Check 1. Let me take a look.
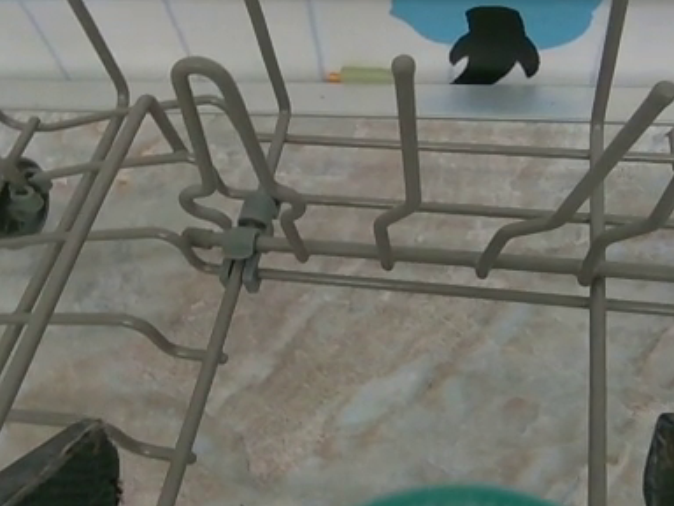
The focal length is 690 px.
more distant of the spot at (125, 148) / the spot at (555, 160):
spot at (555, 160)
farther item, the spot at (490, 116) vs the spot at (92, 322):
spot at (490, 116)
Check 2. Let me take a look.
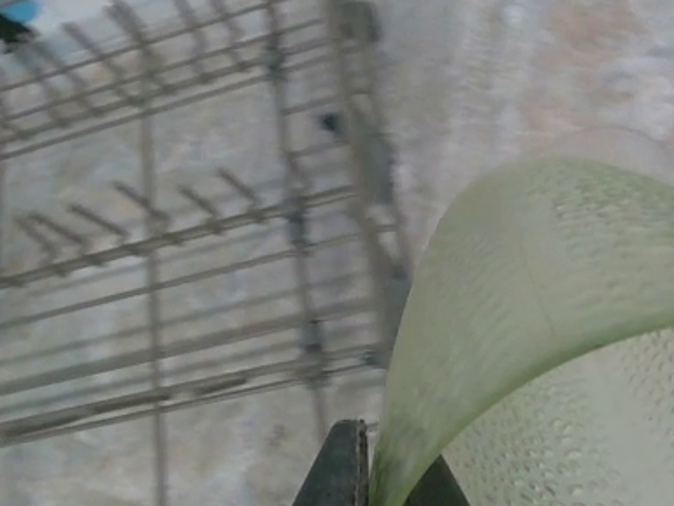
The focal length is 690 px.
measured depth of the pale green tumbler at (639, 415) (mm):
119
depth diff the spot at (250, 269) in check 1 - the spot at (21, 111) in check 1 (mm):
-130
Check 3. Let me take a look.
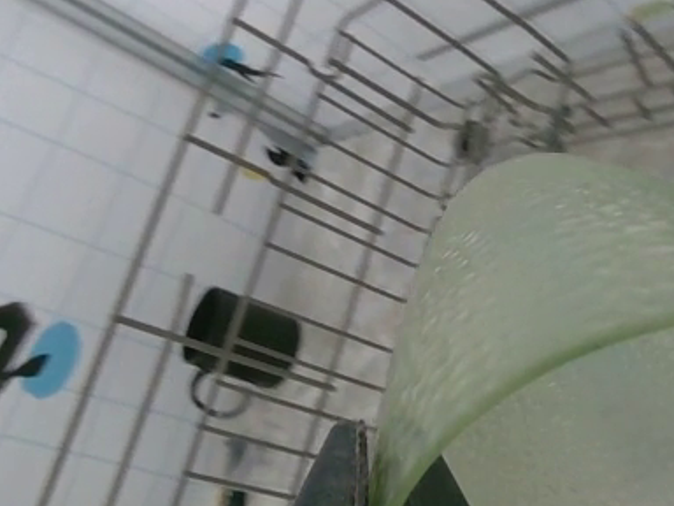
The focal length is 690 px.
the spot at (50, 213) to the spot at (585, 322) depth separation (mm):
711
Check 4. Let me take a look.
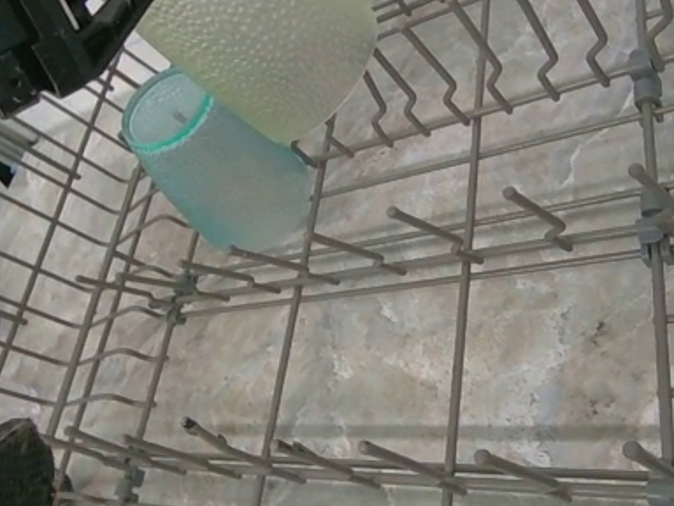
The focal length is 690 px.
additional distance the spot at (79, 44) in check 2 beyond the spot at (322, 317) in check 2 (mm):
114
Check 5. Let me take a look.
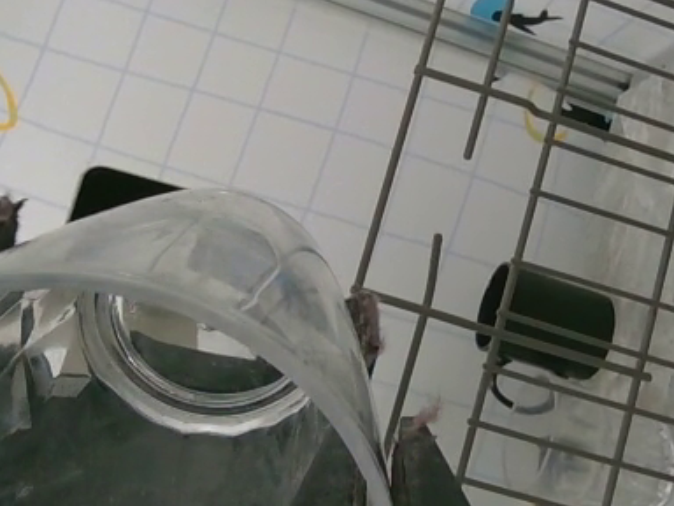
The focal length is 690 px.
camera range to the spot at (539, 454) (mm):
650
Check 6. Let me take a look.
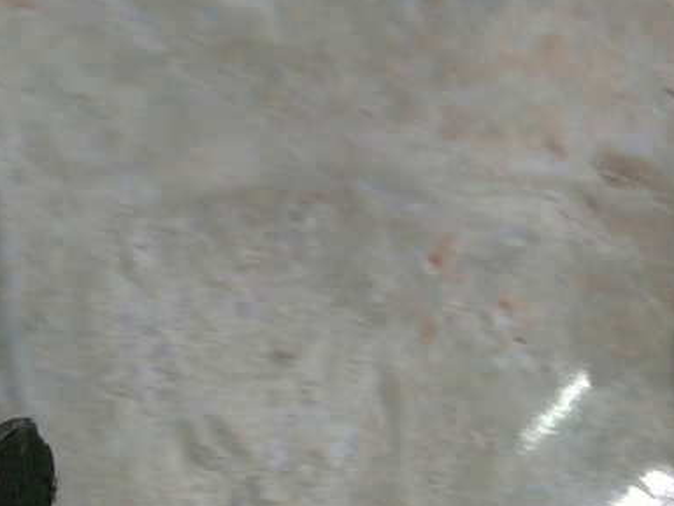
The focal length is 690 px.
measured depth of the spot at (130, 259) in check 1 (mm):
277
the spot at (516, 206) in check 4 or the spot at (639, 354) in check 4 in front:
spot at (639, 354) in check 4
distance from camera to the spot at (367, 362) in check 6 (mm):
237
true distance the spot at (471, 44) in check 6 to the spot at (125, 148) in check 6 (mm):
130
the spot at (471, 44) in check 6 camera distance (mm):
239
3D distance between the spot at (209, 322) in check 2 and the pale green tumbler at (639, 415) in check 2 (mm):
324
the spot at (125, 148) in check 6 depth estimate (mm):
248
